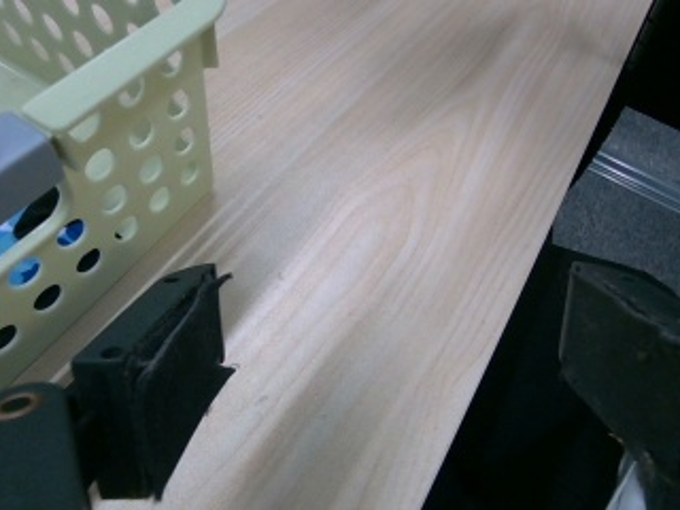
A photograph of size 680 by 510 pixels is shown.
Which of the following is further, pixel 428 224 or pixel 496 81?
pixel 496 81

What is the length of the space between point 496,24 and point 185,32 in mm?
235

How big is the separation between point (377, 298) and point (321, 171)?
0.065m

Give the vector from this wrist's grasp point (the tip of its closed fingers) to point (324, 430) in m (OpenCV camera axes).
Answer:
(-0.019, 0.048, 0.032)

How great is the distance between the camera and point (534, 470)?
0.277 meters

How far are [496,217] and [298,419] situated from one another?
0.390ft

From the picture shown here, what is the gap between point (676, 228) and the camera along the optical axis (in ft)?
3.642

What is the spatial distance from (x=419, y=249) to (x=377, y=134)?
0.065 metres

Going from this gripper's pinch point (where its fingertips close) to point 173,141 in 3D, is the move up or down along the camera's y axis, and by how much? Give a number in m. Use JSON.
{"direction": "up", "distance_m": 0.043}

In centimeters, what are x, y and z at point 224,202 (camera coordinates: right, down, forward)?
(-4.6, -2.1, 18.7)

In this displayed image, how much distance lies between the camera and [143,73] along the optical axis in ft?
0.335

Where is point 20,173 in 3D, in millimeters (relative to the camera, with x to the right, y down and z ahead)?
(-60, -15, 88)

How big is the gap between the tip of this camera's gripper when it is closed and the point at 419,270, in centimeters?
7.0

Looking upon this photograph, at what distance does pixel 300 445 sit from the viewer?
14.2 cm

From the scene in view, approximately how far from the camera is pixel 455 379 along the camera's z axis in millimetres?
159

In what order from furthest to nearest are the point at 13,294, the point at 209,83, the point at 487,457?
1. the point at 487,457
2. the point at 209,83
3. the point at 13,294

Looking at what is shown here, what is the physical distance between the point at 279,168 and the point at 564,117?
0.154m

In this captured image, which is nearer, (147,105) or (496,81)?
(147,105)

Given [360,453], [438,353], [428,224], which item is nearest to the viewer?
[360,453]

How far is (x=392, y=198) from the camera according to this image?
7.81 inches

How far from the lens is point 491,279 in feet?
0.598

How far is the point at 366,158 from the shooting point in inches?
8.24

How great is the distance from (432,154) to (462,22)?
119 mm

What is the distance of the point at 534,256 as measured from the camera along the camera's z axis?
190mm

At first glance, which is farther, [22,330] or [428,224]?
[428,224]

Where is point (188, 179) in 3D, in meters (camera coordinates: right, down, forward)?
(-0.054, -0.027, 0.168)

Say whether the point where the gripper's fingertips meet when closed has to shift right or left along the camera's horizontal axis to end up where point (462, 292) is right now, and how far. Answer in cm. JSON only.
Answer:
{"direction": "right", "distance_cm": 3.4}
